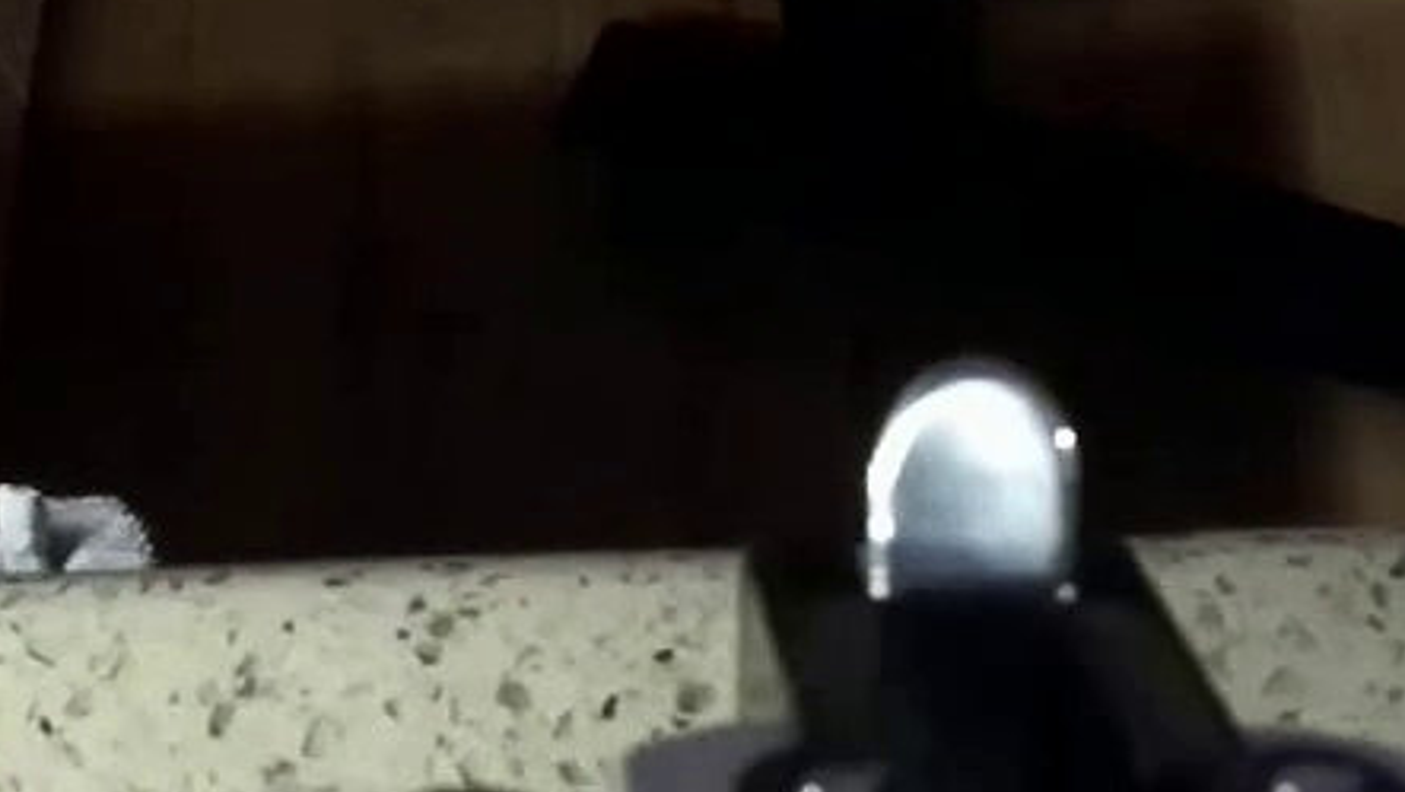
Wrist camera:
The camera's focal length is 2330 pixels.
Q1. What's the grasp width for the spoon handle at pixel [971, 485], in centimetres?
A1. 1.4 cm

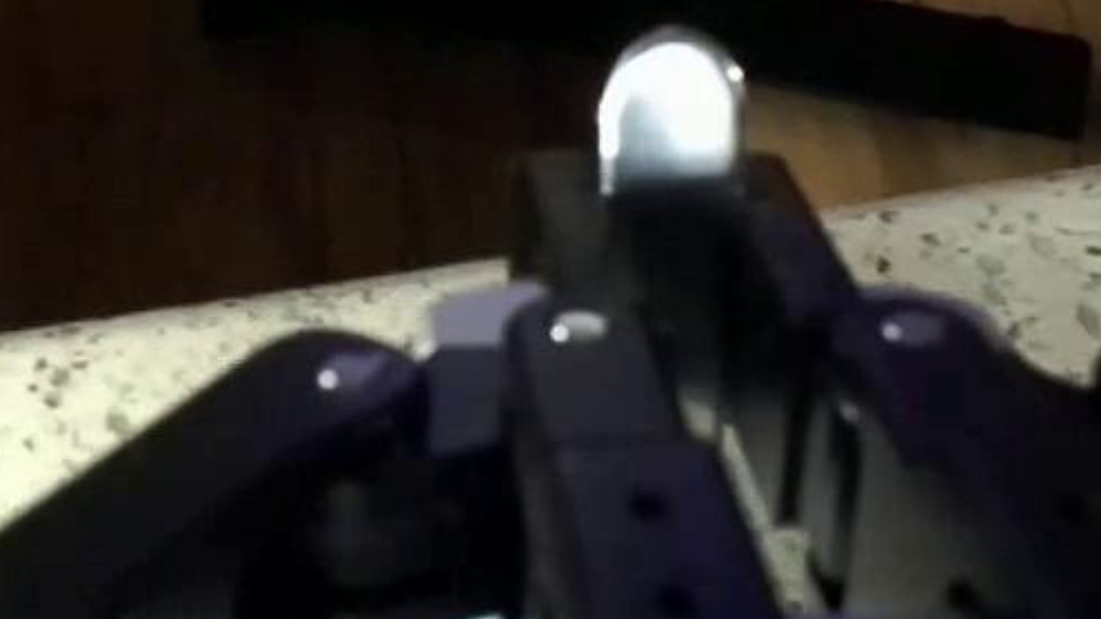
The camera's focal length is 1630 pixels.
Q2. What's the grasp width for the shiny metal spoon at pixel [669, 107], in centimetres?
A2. 1.4 cm

